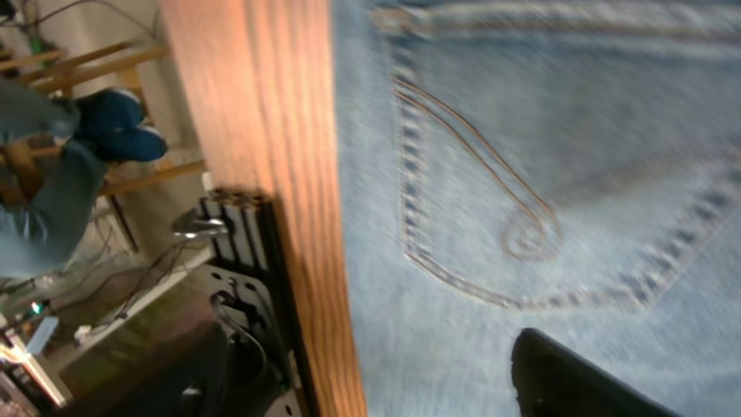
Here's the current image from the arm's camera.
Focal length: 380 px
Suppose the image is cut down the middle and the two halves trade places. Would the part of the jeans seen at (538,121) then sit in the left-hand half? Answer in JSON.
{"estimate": "yes"}
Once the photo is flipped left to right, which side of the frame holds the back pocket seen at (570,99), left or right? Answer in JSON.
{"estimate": "left"}
